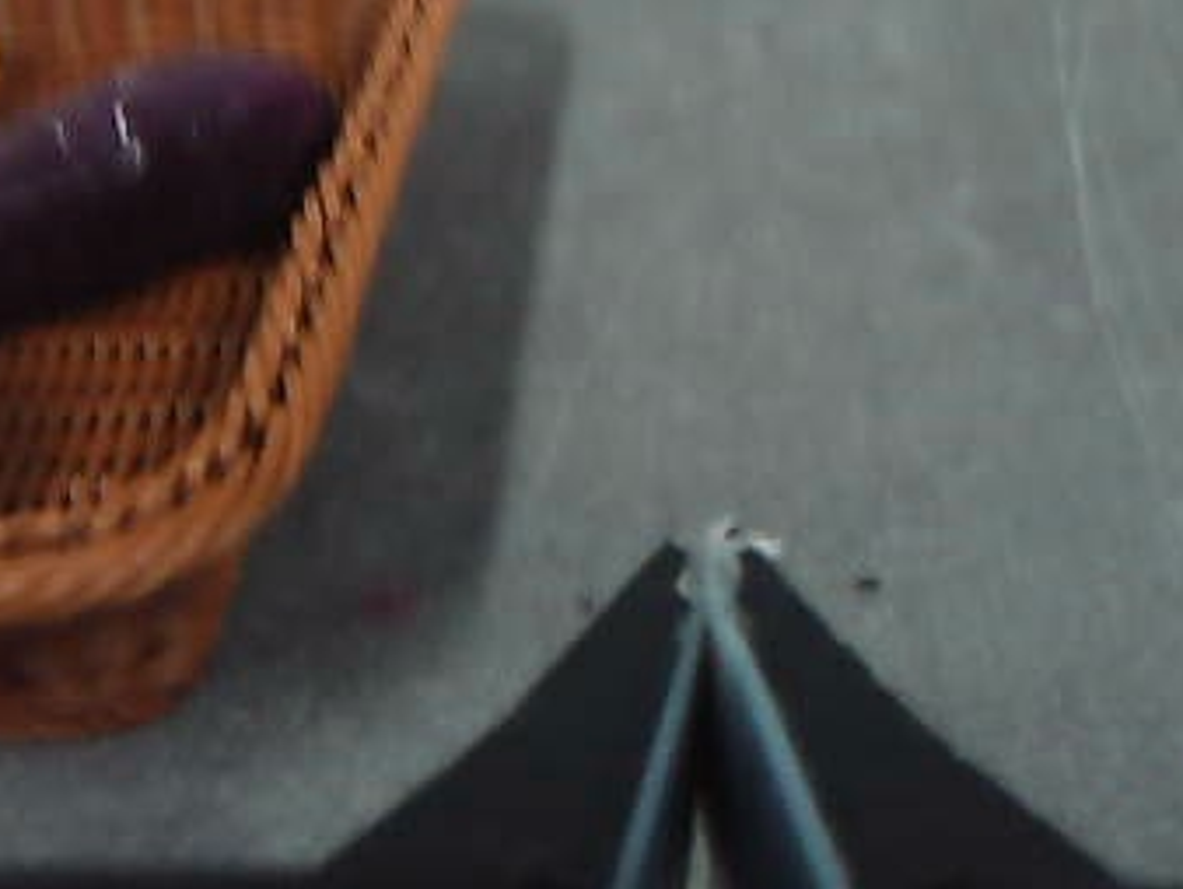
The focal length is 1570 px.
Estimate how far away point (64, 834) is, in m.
0.247
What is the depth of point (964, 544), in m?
0.304
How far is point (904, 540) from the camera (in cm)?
30.4
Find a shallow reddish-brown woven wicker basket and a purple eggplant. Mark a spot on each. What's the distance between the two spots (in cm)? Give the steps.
Shallow reddish-brown woven wicker basket: pixel (131, 435), depth ≈ 30.9 cm
Purple eggplant: pixel (180, 162), depth ≈ 33.3 cm
Gap across the image ≈ 5.5 cm
Depth gap = 33.3 − 30.9 = 2.4 cm
Straight-line distance = √(gap across the image² + depth gap²) = √(5.5² + 2.4²) = 6.0 cm
